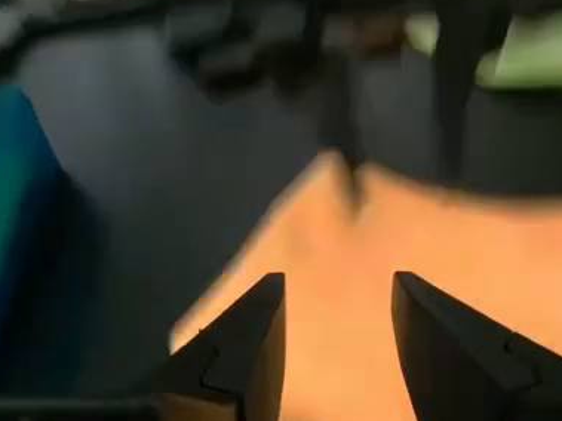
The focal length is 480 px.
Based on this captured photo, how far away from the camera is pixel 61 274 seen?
1.023ft

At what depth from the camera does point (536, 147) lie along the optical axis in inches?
11.44

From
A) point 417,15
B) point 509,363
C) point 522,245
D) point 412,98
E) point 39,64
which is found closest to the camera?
point 509,363

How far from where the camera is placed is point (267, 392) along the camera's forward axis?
7.7 centimetres

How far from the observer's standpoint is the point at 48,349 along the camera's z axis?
0.892 ft

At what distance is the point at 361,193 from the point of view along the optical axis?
0.295 m

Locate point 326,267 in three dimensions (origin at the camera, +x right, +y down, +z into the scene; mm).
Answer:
(25, 31, 262)

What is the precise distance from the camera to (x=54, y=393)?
0.251m

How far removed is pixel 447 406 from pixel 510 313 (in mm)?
164

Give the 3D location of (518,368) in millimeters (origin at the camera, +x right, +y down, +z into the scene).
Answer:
(31, 21, 62)

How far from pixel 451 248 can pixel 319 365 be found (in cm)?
9.5

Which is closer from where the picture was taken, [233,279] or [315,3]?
[315,3]

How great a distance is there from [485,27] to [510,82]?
150 mm

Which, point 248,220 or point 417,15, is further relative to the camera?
point 248,220

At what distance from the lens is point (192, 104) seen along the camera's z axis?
423 millimetres

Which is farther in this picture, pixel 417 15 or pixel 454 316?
pixel 417 15

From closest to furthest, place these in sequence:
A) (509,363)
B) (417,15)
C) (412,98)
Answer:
(509,363) → (417,15) → (412,98)

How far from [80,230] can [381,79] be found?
0.255m

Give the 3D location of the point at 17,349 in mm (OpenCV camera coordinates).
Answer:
(-151, 80, 277)

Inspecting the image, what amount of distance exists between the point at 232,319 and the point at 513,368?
4.3 cm

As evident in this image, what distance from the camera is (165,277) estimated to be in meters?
0.289

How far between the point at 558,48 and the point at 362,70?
0.480 ft

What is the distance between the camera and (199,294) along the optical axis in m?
0.274
